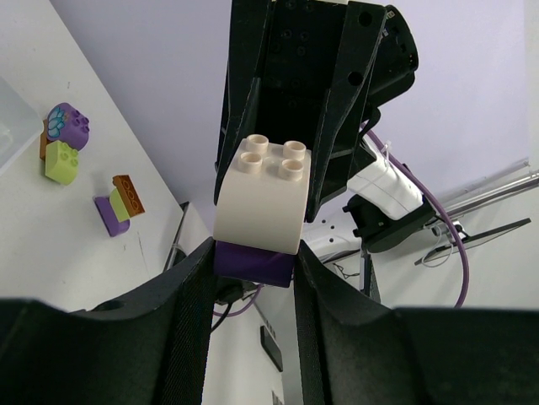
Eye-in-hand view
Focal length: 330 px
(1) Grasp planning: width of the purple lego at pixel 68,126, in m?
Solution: 0.056 meters
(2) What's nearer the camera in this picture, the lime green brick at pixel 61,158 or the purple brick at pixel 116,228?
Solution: the lime green brick
